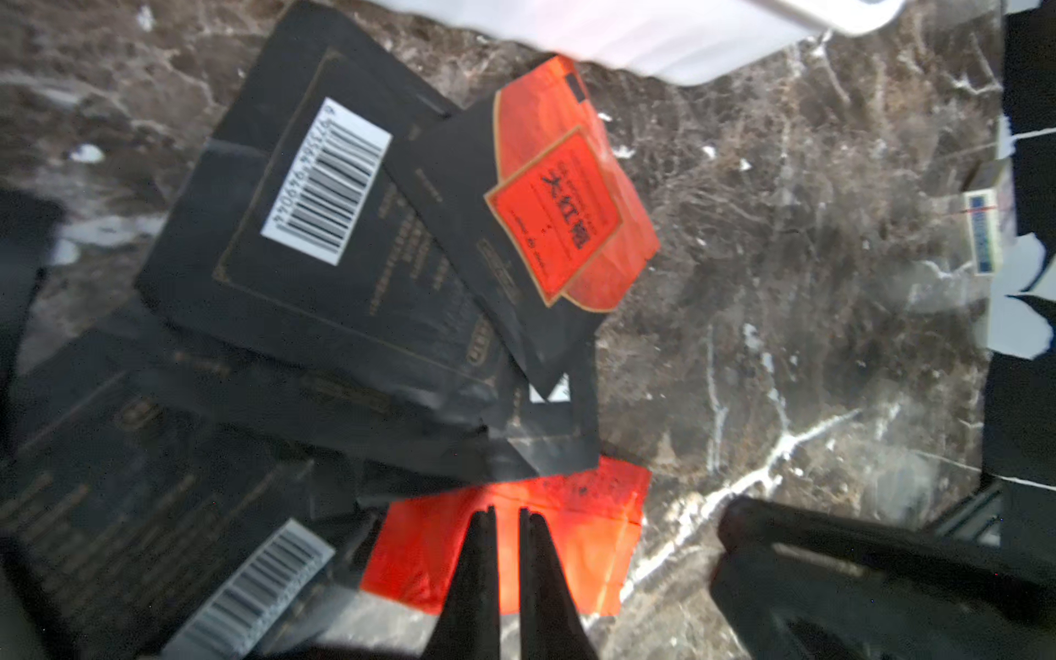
Question: If I flick the barcode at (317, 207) sideways toward whichever left-or-right border of the image is farthest, does it go left or right?
Answer: Right.

Question: In standard image coordinates, is the x value of the barcode less than half the image width?
Answer: Yes.

